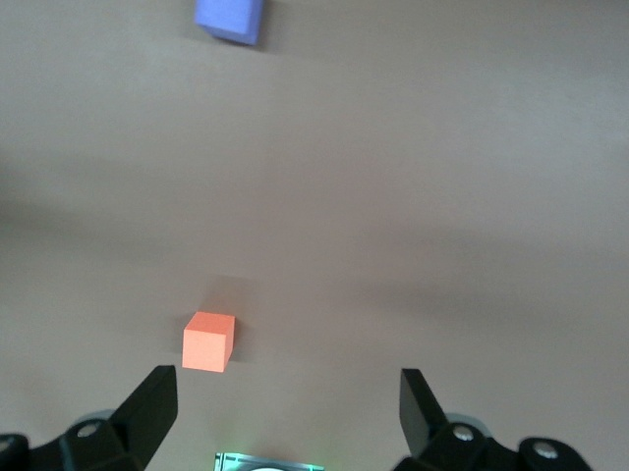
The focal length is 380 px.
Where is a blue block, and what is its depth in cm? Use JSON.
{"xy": [232, 20], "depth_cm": 42.4}
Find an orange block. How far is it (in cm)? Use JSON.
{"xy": [208, 334], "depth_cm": 53.8}
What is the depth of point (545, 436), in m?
0.646
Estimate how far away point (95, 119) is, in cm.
51.2
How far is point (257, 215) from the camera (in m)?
0.547
